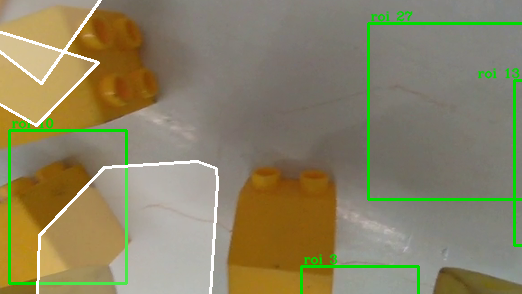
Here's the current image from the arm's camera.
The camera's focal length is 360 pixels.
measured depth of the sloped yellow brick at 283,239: 10.7 cm
